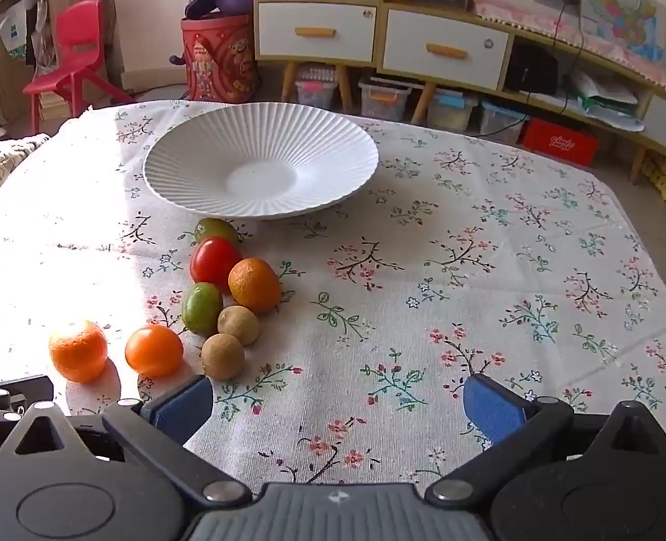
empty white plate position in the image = 174,162
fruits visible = YES
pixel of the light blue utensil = light blue utensil not found
